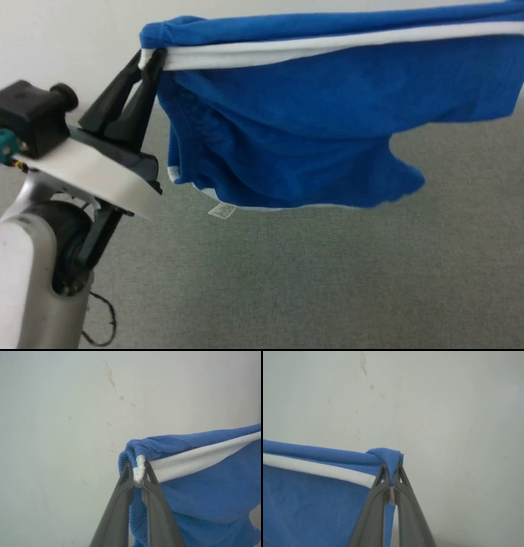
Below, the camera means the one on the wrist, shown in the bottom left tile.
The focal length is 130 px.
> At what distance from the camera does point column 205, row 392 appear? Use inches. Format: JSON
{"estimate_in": 23.1}
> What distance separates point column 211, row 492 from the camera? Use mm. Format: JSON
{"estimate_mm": 143}
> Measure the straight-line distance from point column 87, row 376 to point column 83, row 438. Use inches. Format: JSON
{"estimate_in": 8.0}
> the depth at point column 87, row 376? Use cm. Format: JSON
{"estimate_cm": 45.3}
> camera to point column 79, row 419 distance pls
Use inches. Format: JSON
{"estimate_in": 18.2}
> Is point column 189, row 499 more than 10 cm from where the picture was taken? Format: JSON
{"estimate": true}
